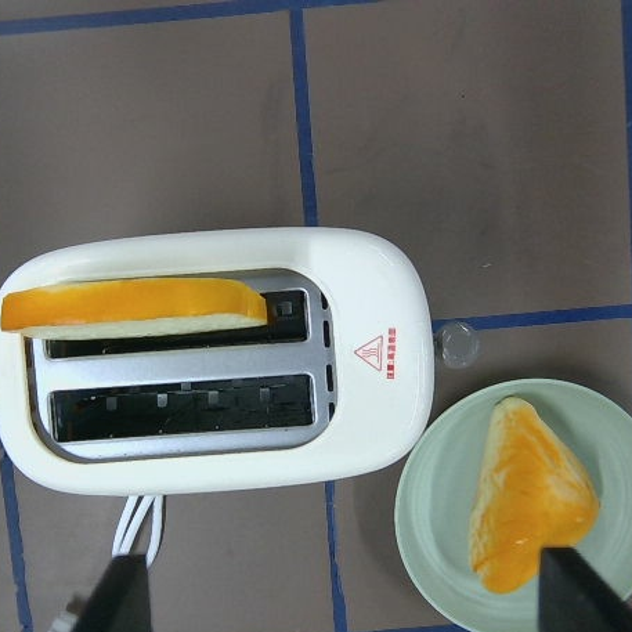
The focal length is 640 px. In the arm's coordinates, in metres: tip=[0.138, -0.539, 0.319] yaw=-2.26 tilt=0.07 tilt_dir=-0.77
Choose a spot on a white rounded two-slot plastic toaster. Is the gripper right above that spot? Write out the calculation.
White rounded two-slot plastic toaster: pixel (318, 394)
Going straight down, the gripper lands at: (315, 437)
Offset right in the picture ≈ 0.001 m
Offset up in the picture ≈ 0.020 m
Picture right, in the arm's axes = (cos(yaw), sin(yaw)) = (cos(-2.26), sin(-2.26)) = (-0.636, -0.772)
Picture up, in the arm's axes = (-sin(yaw), cos(yaw)) = (0.772, -0.636)
Move = offset right * picture right + offset up * picture up = 0.001 * (-0.636, -0.772) + 0.020 * (0.772, -0.636) = (0.015, -0.013) m
Target = tip + move = (0.138, -0.539) + (0.015, -0.013) = (0.153, -0.552) m
Length of the move = sqrt(0.015^2 + (-0.013)^2) = 0.01985 m
Lined up (within 0.02 m)? 0.01985 < 0.02, so yes
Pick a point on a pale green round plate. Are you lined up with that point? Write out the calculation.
Pale green round plate: pixel (437, 483)
Going straight down, the gripper lands at: (315, 437)
Offset right in the picture ≈ 0.096 m
Offset up in the picture ≈ -0.071 m
Picture right, in the arm's axes = (cos(yaw), sin(yaw)) = (cos(-2.26), sin(-2.26)) = (-0.636, -0.772)
Picture up, in the arm's axes = (-sin(yaw), cos(yaw)) = (0.772, -0.636)
Move = offset right * picture right + offset up * picture up = 0.096 * (-0.636, -0.772) + (-0.071) * (0.772, -0.636) = (-0.116, -0.029) m
Target = tip + move = (0.138, -0.539) + (-0.116, -0.029) = (0.022, -0.568) m
Length of the move = sqrt((-0.116)^2 + (-0.029)^2) = 0.120 m
Lined up (within 0.02 m)? 0.120 >= 0.02, so no
